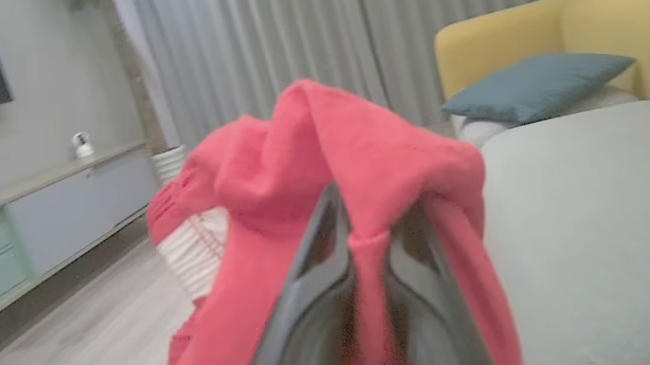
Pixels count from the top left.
Operator: What's the camera's distance to the point at (508, 182)? Measure in millimeters.
Robot: 1116 mm
Operator: Which sits further from the lens, the point at (507, 103) or the point at (591, 196)?
Robot: the point at (507, 103)
Operator: Range to the point at (516, 126)? Measure in millimeters.
Robot: 1565 mm
Operator: Which is farther out, the point at (579, 219) or the point at (512, 119)?
Robot: the point at (512, 119)
Operator: Can you tell how far the point at (579, 182) is from the camera? Measure in millimeters.
Robot: 941 mm
